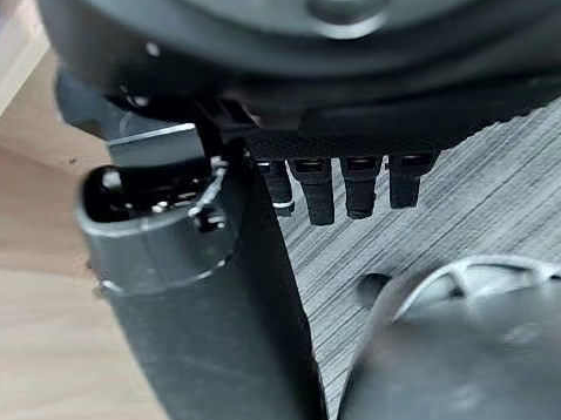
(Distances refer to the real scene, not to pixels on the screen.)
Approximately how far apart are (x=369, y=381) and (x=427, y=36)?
8.1 centimetres

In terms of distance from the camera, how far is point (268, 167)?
0.122 m

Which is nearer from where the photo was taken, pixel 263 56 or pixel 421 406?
pixel 263 56

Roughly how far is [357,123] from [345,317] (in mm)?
610

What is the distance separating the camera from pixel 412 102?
6.2cm

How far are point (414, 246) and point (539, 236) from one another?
188 mm

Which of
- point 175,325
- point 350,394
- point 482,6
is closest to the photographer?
point 482,6

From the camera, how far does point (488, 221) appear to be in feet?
1.825

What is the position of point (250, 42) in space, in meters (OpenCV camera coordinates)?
(-0.004, -0.023, 0.052)

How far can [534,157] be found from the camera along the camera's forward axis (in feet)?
1.806

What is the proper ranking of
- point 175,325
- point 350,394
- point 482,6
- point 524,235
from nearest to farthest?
1. point 482,6
2. point 175,325
3. point 350,394
4. point 524,235

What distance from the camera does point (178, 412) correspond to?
7.8cm

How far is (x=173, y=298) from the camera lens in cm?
6.5

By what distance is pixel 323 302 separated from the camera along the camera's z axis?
2.165 feet

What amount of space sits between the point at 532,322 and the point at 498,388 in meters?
0.027

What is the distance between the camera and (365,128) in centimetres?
7.0

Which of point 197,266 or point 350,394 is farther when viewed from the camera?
point 350,394

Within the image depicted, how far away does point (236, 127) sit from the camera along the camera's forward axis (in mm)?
70

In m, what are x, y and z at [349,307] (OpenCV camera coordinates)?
(0.126, 0.180, 0.631)

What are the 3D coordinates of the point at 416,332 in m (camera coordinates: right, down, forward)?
(0.041, 0.037, 0.101)

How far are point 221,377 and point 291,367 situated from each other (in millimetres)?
16

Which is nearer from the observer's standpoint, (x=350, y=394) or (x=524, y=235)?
(x=350, y=394)

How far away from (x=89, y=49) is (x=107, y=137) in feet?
0.049
